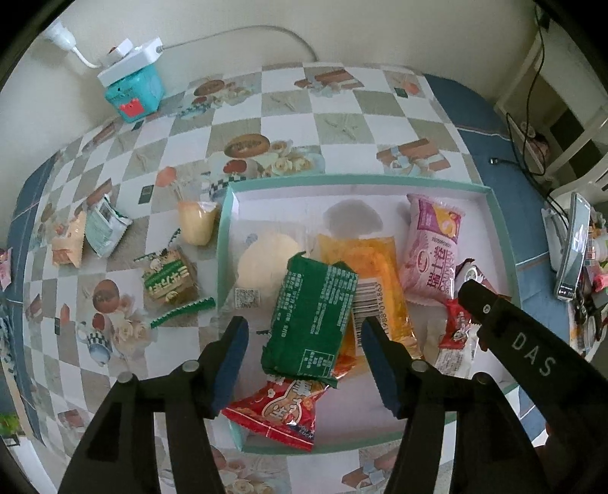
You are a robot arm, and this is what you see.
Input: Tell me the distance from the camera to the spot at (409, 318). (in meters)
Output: 0.150 metres
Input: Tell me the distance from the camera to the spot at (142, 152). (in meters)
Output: 0.247 metres
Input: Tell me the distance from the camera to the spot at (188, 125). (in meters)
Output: 0.256 metres
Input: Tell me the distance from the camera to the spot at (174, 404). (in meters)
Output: 0.054 metres
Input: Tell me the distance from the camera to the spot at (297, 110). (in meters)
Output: 0.259 metres
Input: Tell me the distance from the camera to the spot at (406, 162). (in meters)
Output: 0.237 metres
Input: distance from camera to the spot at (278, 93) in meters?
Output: 0.270 metres
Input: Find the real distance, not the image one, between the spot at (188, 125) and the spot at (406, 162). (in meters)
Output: 0.290 metres
